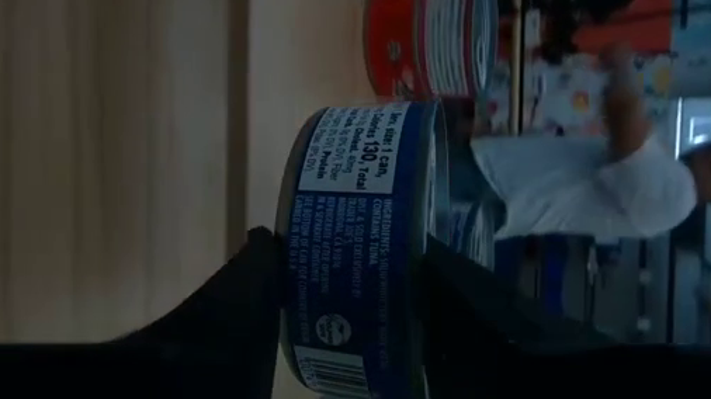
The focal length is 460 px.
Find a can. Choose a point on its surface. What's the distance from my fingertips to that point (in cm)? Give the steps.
Where the fingertips would meet: pixel (342, 248), depth ≈ 10.9 cm
Can: pixel (430, 9), depth ≈ 26.0 cm
Ahead = object depth − fingertip depth = 26.0 − 10.9 = 15.1 cm
Right of the fingertips ≈ 6.5 cm
Down from the fingertips ≈ -11.1 cm
Total distance = √(ahead² + right² + down²) = √(15.1² + 6.5² + (-11.1)²) = 19.8 cm
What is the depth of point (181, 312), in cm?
6.6
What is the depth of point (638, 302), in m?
3.764
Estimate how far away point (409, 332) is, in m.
0.089
